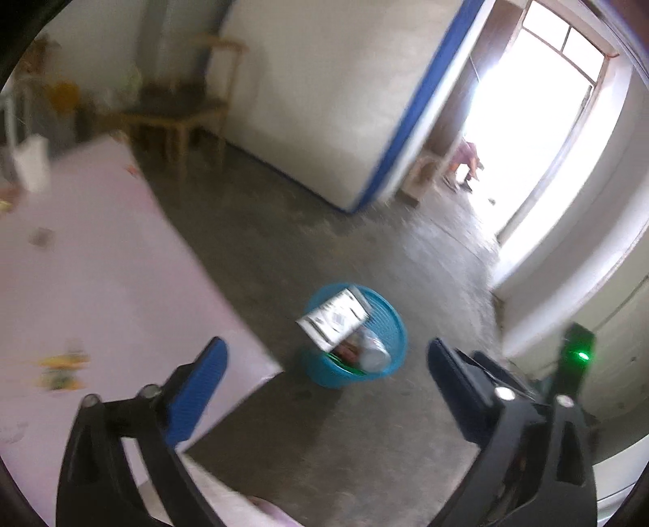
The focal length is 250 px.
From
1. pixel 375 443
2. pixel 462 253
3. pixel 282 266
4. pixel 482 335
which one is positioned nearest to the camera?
pixel 375 443

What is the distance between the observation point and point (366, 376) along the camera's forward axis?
0.494 m

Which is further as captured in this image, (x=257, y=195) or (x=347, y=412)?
(x=257, y=195)

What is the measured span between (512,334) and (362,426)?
0.924 meters

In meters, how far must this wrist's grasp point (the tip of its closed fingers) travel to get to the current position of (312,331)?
0.361

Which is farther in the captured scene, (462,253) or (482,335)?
(462,253)

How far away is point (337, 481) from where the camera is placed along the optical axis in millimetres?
481

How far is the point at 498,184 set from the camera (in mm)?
2340

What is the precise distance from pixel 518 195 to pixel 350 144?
1993 mm

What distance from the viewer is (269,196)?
1.132m

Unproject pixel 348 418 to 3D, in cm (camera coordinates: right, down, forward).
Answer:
(6.8, 40.7, 61.1)

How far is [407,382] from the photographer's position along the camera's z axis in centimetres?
74.0

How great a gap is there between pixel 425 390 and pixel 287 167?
122.7cm

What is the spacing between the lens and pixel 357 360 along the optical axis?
0.527 meters

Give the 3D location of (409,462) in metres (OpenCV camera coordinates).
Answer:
(0.257, 0.571, 0.558)

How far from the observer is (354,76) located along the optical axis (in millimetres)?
844

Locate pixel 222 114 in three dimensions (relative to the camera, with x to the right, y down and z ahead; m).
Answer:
(-0.444, -0.695, 0.864)

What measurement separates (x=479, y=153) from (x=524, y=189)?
76.7cm

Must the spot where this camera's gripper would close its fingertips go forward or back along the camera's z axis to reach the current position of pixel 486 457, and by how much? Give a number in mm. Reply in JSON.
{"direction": "back", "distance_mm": 91}

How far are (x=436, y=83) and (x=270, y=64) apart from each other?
84.8 cm

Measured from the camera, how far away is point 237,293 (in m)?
0.751

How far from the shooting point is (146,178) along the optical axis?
93.1 cm

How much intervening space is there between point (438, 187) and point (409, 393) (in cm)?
206.9

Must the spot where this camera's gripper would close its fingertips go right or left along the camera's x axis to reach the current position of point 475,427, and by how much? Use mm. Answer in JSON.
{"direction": "right", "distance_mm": 50}

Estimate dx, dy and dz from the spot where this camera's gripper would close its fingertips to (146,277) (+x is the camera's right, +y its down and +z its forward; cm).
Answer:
(-17.0, -3.0, 6.5)

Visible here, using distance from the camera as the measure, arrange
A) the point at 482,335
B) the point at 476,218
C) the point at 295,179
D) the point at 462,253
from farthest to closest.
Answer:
the point at 476,218 > the point at 462,253 > the point at 295,179 > the point at 482,335
